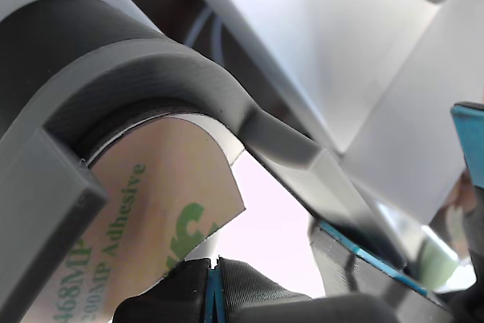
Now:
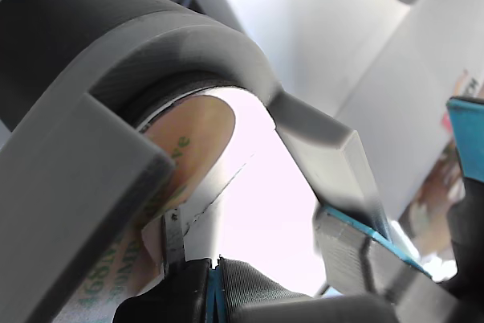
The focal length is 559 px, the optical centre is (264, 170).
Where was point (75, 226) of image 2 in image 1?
[22, 253]
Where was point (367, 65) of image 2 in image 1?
[397, 67]
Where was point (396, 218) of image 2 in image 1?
[427, 223]
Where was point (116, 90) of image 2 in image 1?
[71, 123]
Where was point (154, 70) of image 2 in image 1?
[108, 101]
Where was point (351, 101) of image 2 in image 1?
[382, 104]
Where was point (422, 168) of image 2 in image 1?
[452, 171]
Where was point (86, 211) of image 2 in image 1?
[30, 240]
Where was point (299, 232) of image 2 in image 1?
[294, 246]
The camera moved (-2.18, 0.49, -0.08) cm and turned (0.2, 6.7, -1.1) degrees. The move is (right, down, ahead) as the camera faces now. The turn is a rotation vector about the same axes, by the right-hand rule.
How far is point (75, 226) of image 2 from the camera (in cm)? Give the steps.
Match in image 1: (22, 253)
Lens distortion: too large to triangulate
Depth ≈ 7.9 cm
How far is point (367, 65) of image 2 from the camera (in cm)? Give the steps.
Match in image 1: (397, 67)
Lens distortion: too large to triangulate
Depth ≈ 36.7 cm
